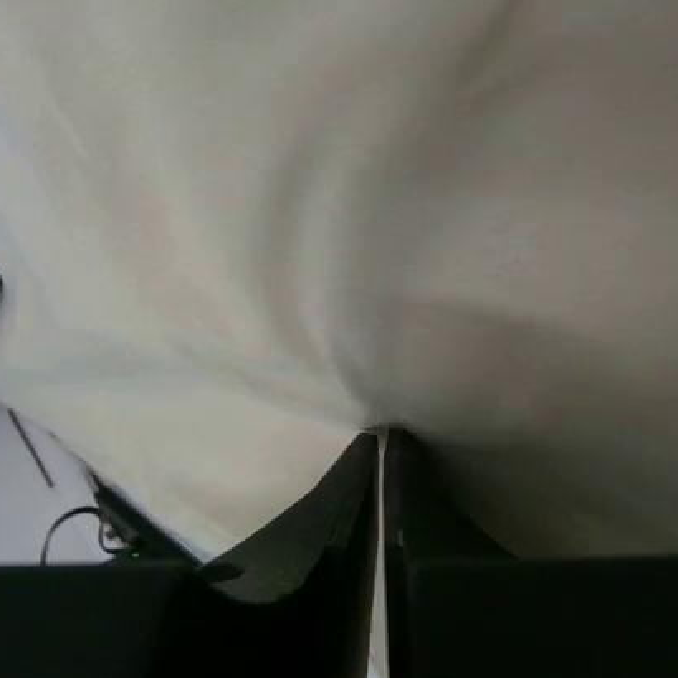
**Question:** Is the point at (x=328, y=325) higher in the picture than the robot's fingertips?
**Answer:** Yes.

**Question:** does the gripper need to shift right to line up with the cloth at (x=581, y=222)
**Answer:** Yes.

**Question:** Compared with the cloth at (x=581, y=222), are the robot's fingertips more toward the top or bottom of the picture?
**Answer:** Bottom.

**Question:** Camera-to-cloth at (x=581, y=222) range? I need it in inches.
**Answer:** 3.6 inches.

